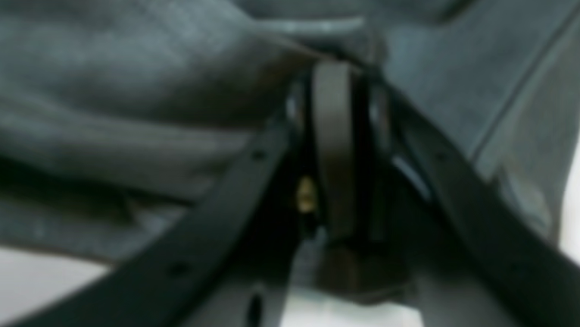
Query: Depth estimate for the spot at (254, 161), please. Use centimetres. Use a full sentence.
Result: The depth of the spot at (254, 161) is 8.5cm.
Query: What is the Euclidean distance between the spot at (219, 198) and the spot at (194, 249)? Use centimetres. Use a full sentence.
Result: The actual distance between the spot at (219, 198) and the spot at (194, 249) is close to 1.3cm.
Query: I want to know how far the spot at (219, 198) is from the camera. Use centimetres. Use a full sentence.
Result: The spot at (219, 198) appears at a camera distance of 7.6cm.
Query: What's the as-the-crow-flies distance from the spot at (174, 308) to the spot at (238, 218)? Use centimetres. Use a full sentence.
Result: The direct distance between the spot at (174, 308) and the spot at (238, 218) works out to 1.9cm.
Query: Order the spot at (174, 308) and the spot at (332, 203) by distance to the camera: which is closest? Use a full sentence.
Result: Of the spot at (174, 308) and the spot at (332, 203), the one in front from the camera's view is the spot at (174, 308).
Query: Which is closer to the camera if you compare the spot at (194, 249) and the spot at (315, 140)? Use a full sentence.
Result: Between the spot at (194, 249) and the spot at (315, 140), the one more in the foreground is the spot at (194, 249).
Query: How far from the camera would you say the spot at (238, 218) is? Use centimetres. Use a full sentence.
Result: The distance from the camera to the spot at (238, 218) comes out to 7.1cm.
